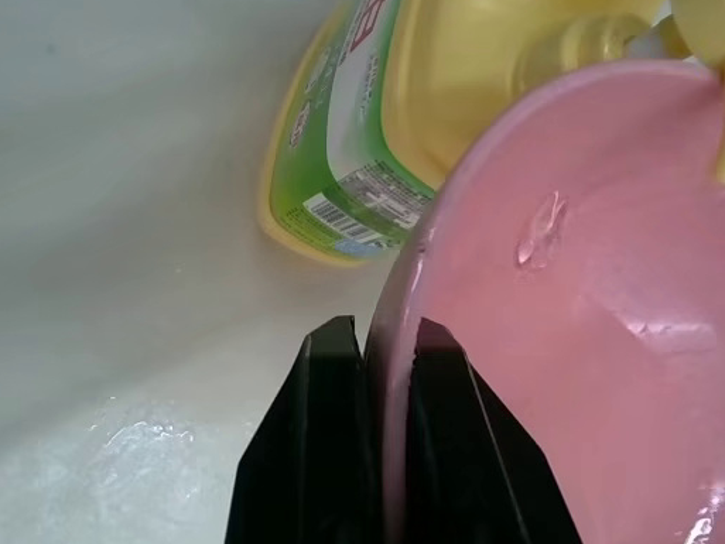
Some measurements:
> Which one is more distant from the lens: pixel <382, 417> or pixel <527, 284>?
Pixel <527, 284>
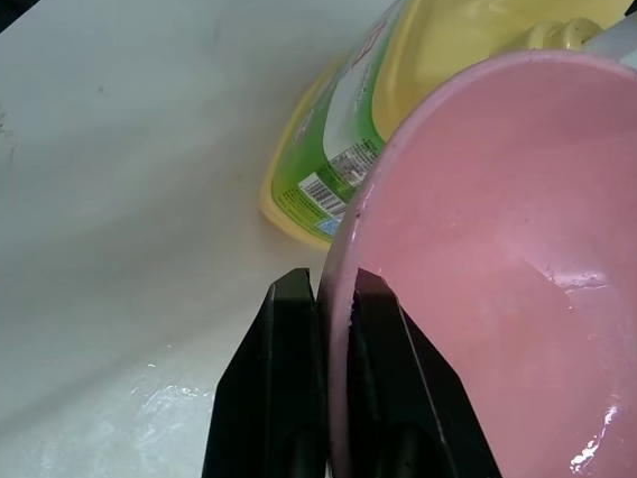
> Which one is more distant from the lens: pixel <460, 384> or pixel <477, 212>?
Pixel <477, 212>
